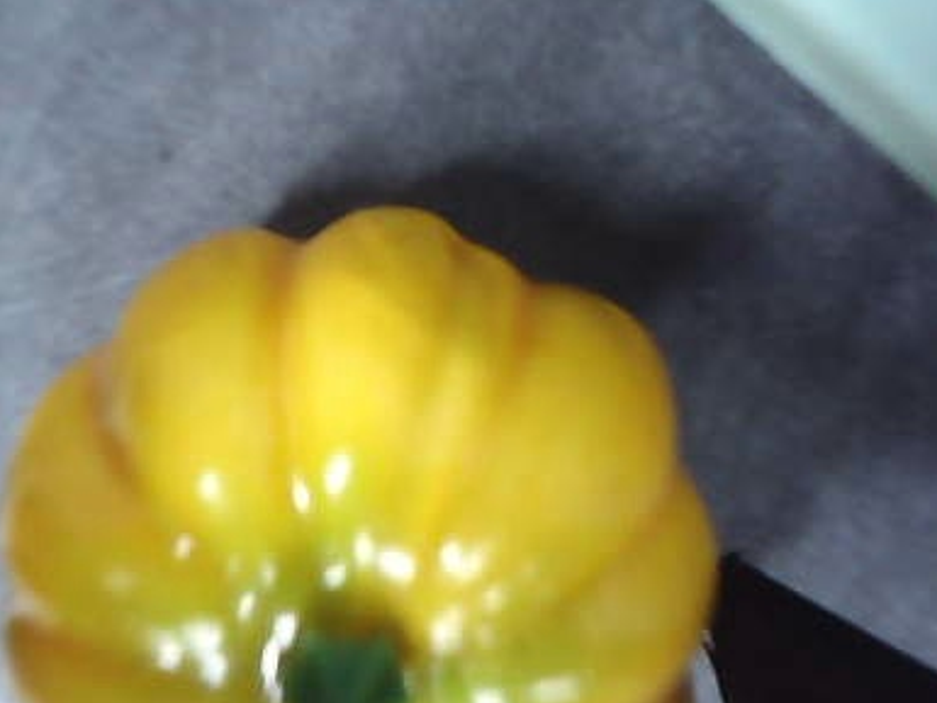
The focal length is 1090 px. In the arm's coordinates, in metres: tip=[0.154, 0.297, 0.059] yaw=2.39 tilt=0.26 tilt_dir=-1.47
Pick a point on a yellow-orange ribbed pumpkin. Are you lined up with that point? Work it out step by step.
Yellow-orange ribbed pumpkin: pixel (356, 533)
Spot straight below the gripper: (334, 598)
Error right in the image ≈ 0.005 m
Error up in the image ≈ 0.014 m
Image right, in the arm's axes = (cos(yaw), sin(yaw)) = (cos(2.39), sin(2.39)) = (-0.731, 0.683)
Image up, in the arm's axes = (-sin(yaw), cos(yaw)) = (-0.683, -0.731)
Move = error right · image right + error up · image up = 0.005 · (-0.731, 0.683) + 0.014 · (-0.683, -0.731) = (-0.013, -0.007) m
New position = tip + move = (0.154, 0.297) + (-0.013, -0.007) = (0.141, 0.290) m
Length of the move = √((-0.013)² + (-0.007)²) = 0.015 m
Lined up (within 0.02 m)? 0.015 < 0.02, so yes
